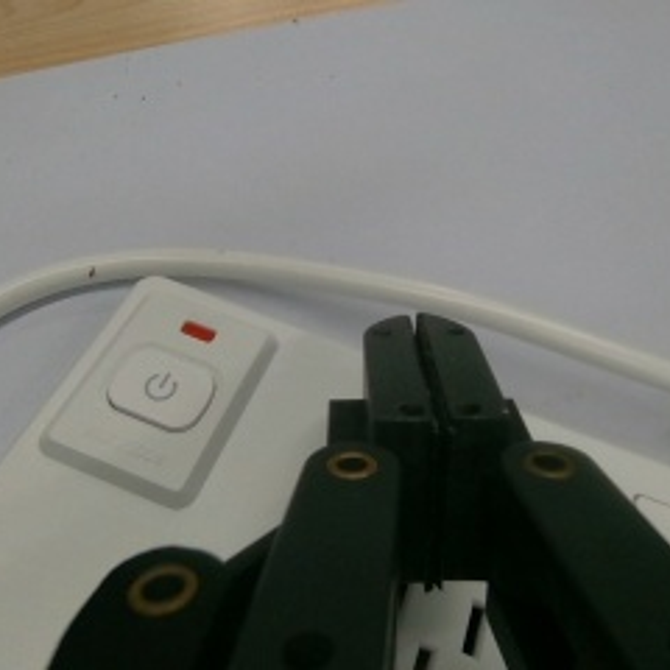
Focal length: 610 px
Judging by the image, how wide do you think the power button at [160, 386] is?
1.8 cm
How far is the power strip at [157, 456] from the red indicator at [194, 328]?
2.7 cm
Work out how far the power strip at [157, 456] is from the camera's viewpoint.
10.3 cm
